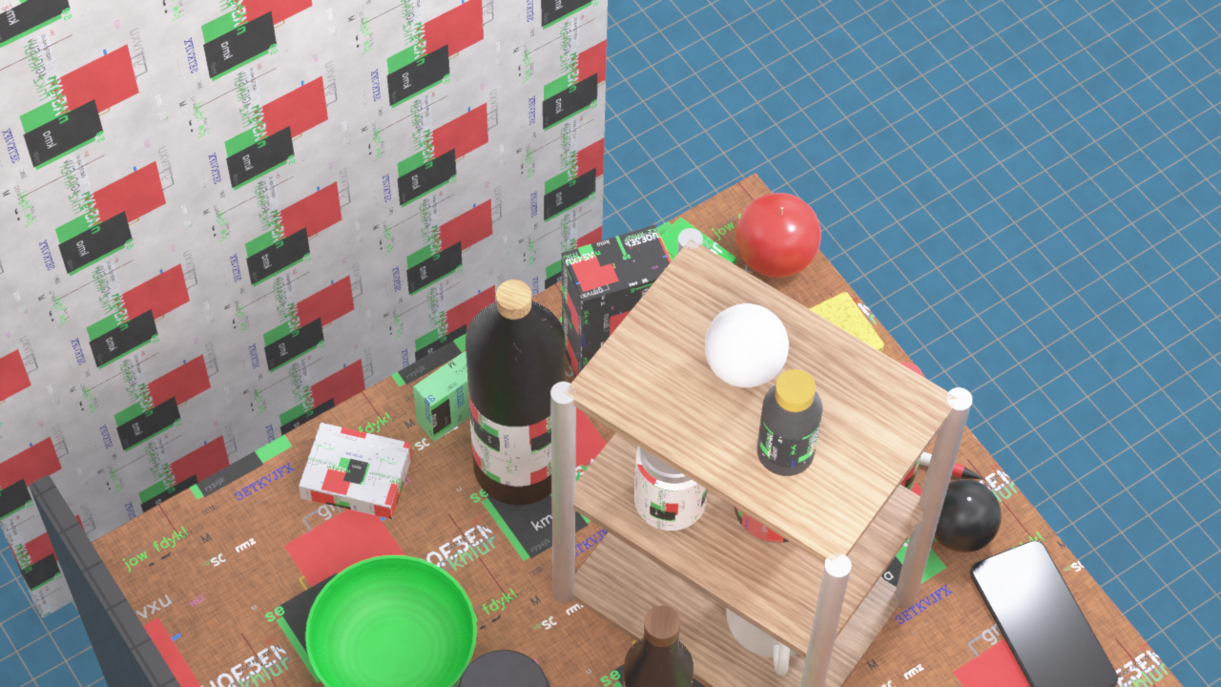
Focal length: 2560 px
Is it the ball at column 746, row 345 or the box at column 356, row 470 that's closer to the camera?
=> the ball
Tell me the distance from the camera to the phone at column 1042, row 619. In centimeters, please.
=> 237 centimeters
For this image, determine the depth of the spot at column 486, row 330. In centimeters, please.
=> 222 centimeters
What's the distance from my viewpoint to the spot at column 590, row 422? In centimeters, please.
=> 248 centimeters
Which one is deeper in the image, the spot at column 387, row 371 or the spot at column 584, row 287?
=> the spot at column 387, row 371
camera to the spot at column 790, row 255 distance pls
In centimeters, please.
=> 251 centimeters
Find the depth of the spot at column 336, row 476. In centimeters, please.
=> 241 centimeters
The phone at column 1042, row 619 and the ball at column 746, row 345: distance? In centimeters, please.
=> 53 centimeters
